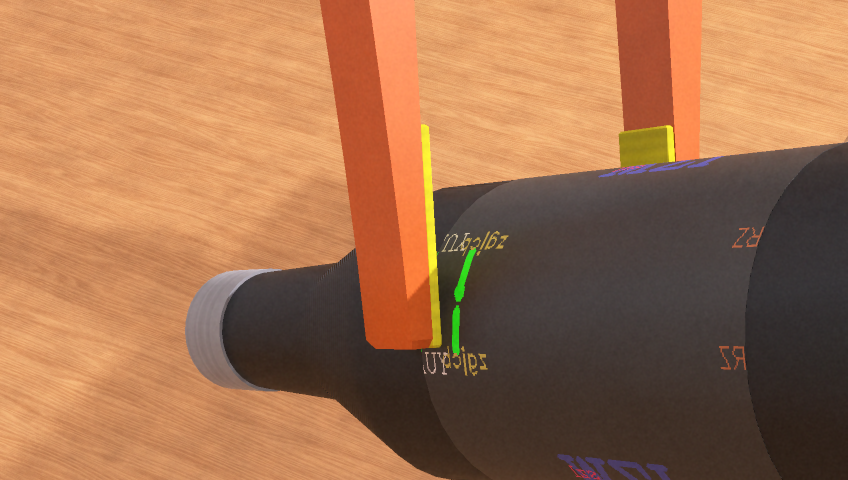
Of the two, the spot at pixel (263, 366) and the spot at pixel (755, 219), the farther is the spot at pixel (263, 366).
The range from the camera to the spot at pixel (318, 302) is 31.6 cm.
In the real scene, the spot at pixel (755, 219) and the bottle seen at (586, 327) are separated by 3.4 cm, point to point.
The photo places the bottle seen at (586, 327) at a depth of 23.6 cm.
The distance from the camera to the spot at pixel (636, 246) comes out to 23.3 cm.
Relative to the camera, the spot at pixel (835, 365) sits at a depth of 19.9 cm.
